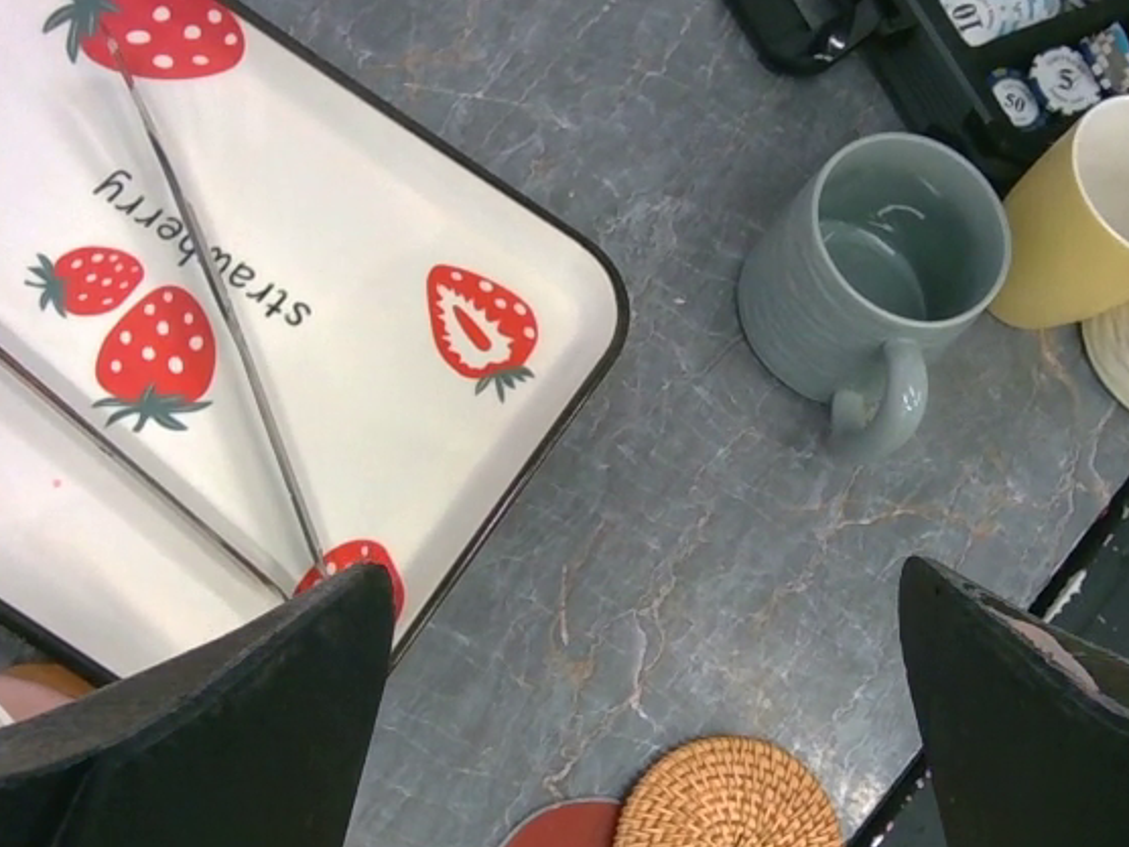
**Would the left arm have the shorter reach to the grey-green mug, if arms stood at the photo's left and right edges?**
No.

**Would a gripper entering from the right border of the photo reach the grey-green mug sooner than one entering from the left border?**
Yes.

